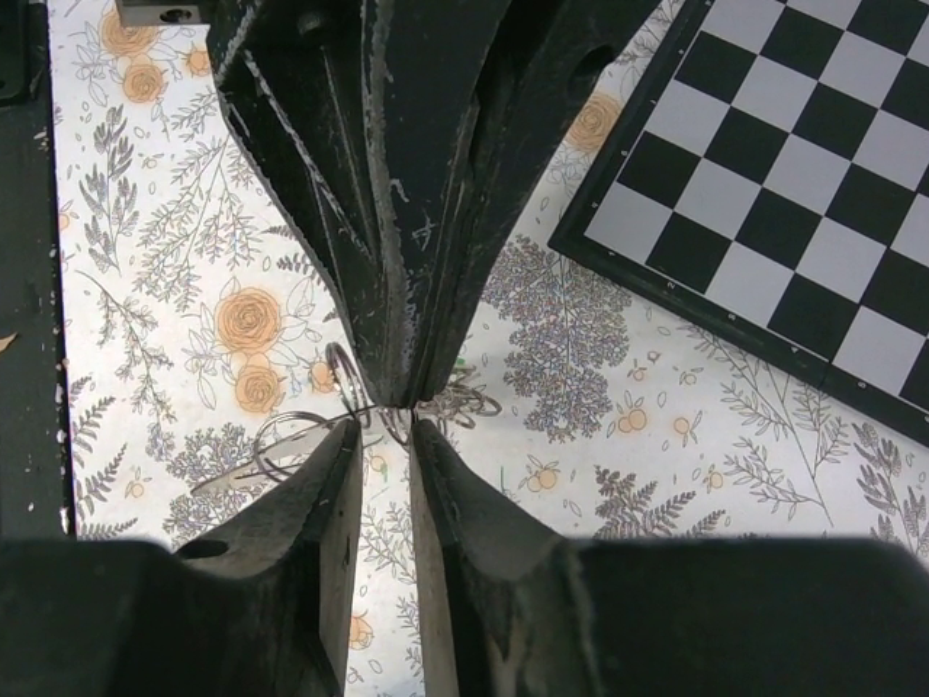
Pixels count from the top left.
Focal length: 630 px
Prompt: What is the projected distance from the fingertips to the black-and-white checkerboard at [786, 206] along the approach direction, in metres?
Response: Roughly 0.20 metres.

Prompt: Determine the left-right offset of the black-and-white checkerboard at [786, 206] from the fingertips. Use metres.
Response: From here, 0.22 metres to the right.

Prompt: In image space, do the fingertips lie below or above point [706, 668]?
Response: In the camera image, the fingertips are above point [706, 668].

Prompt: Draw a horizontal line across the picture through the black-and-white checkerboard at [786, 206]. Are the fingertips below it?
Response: Yes.

